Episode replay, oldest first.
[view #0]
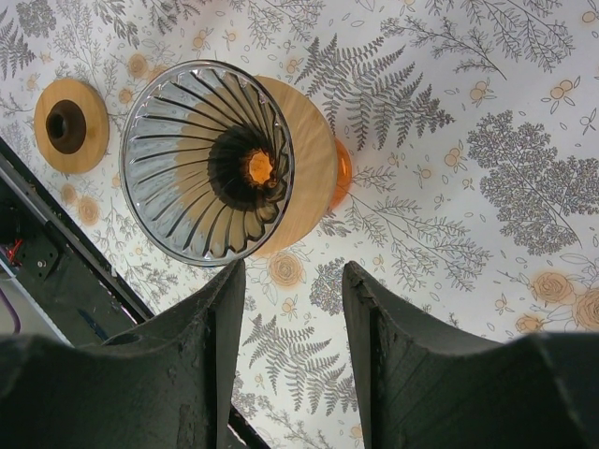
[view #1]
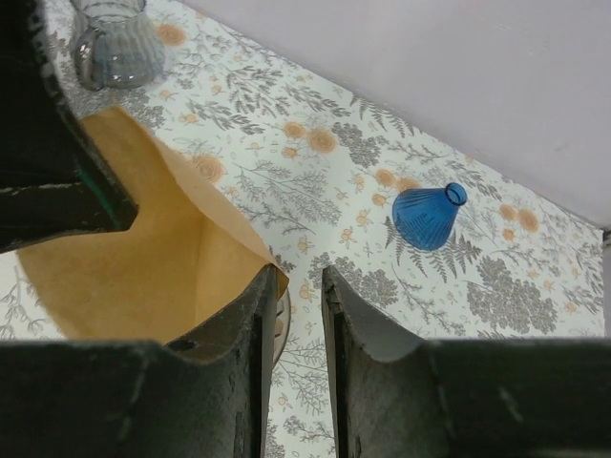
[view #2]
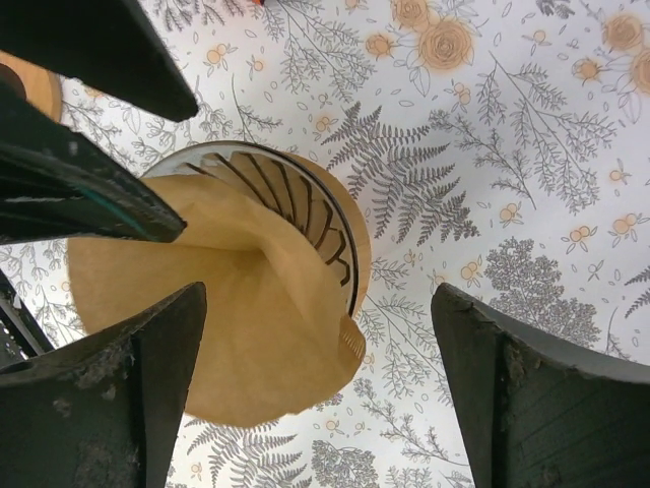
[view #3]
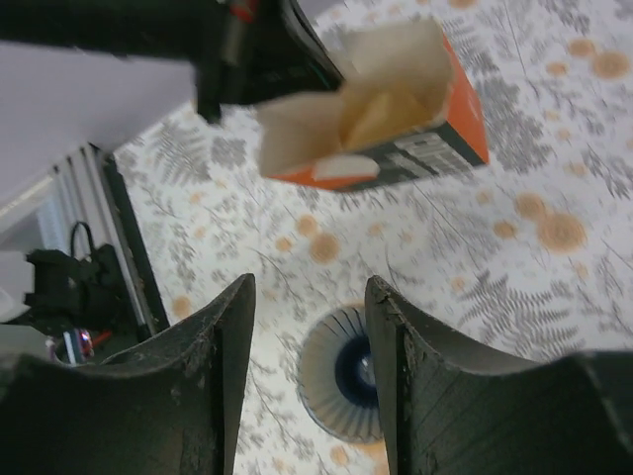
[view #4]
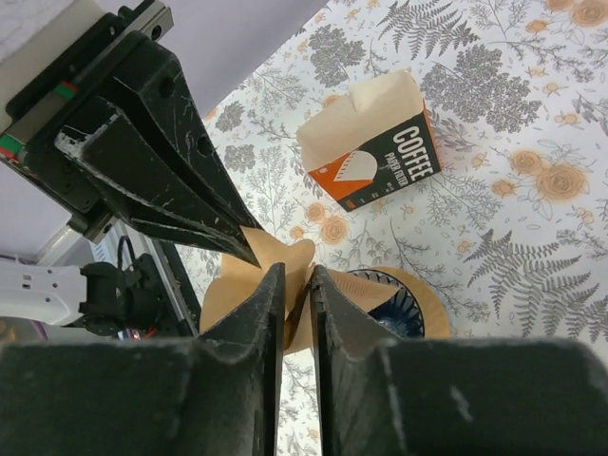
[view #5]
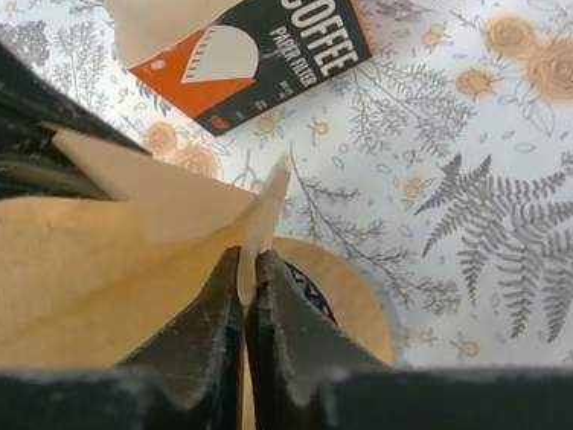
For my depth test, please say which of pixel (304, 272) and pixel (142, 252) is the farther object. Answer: pixel (304, 272)
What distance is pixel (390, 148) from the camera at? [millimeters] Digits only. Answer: 412
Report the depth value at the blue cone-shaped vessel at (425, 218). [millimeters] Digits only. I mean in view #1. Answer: 492
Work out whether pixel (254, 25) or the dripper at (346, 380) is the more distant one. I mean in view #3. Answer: dripper at (346, 380)
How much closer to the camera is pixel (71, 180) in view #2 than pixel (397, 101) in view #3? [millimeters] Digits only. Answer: 152
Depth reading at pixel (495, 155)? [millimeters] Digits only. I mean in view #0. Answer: 321
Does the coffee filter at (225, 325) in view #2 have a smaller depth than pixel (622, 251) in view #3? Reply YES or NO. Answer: YES
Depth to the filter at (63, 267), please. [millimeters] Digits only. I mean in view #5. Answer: 155
